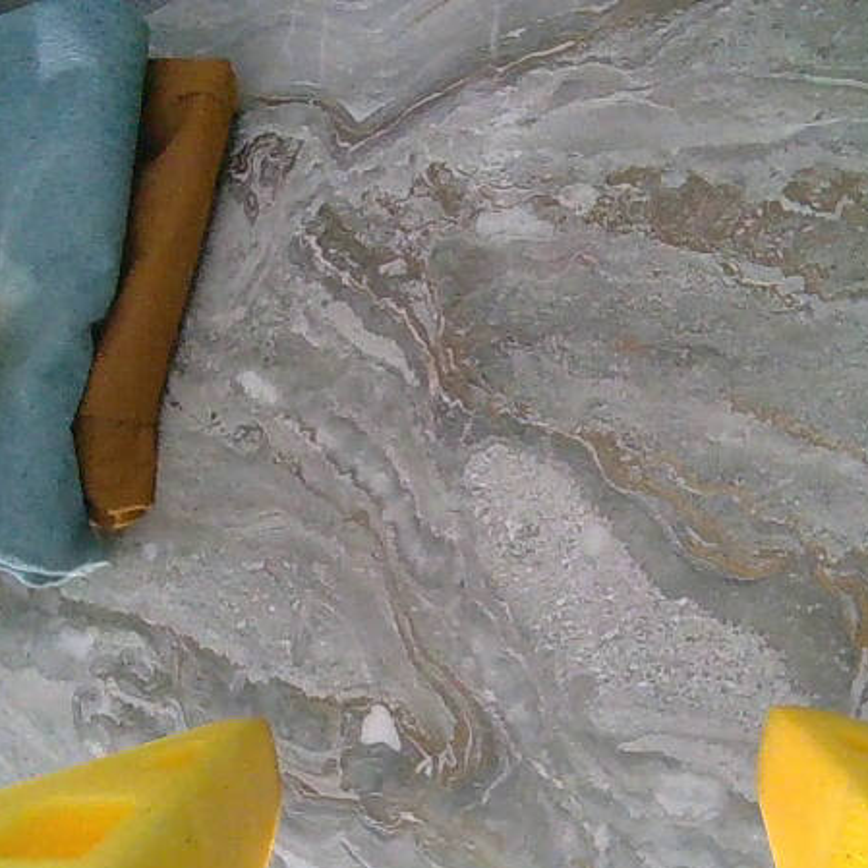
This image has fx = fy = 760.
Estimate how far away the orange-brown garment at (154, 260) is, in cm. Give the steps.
Physical size ≈ 25.5 cm
Endpoints: (100, 527), (196, 59)
Size in the image = sqrt((196 - 100)^2 + (527 - 59)^2) = 478 px
Depth = focal length * physical size / size in the image = 760 * 25.5 / 478 = 40.5 cm
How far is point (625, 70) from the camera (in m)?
0.30
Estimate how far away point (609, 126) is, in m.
0.30
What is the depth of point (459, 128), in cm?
33.5
